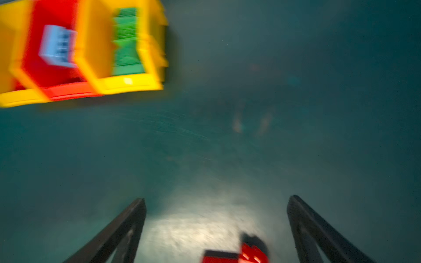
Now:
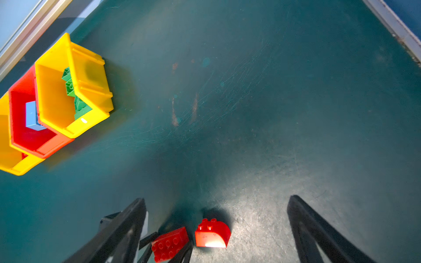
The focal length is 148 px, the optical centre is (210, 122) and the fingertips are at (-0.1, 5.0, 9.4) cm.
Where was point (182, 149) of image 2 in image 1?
[237, 159]
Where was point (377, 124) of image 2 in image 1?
out of view
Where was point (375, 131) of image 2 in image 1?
out of view
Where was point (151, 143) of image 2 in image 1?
[199, 138]
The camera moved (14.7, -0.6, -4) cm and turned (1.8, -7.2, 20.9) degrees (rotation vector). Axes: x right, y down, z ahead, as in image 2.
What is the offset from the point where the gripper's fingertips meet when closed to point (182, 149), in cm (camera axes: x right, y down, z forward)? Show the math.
In image 1: (237, 159)
Lens distortion: small
Without the rotation = (237, 159) rotated by (-1.8, 7.2, -20.9) degrees = (270, 149)
Disparity in x = 270 - 182 = 88 px
Pixels from centre = 270 - 210 = 60 px
Depth = (focal length · move right - pixels from centre · move ahead) / disparity = (148 · 14.7 - 60 · (-4)) / 88 = (2175.6 - (-240)) / 88 = 2415.6 / 88 = 27.4 cm
Right of the camera ≈ -5.2 cm
Down from the camera ≈ 4.6 cm
Offset = (right, down, depth) - fingertips = (-5.2, 4.6, 27.4) - (-0.1, 5.0, 9.4) = (-5.1, -0.4, 18.0) cm
Between the fingers? no
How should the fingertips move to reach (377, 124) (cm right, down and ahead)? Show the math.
In image 1: out of view, so can't triangulate
Estimated depth ≈ 19.2 cm
Right of the camera = (x - centre x) · depth / focal length = (377 - 210) · 19.2 / 148 = 21.7 cm
Down from the camera = (y - centre y) · depth / focal length = (124 - 122) · 19.2 / 148 = 0.3 cm
Offset = (right, down, depth) - fingertips = (21.7, 0.3, 19.2) - (-0.1, 5.0, 9.4) = (21.8, -4.7, 9.8) cm
Between the fingers? no
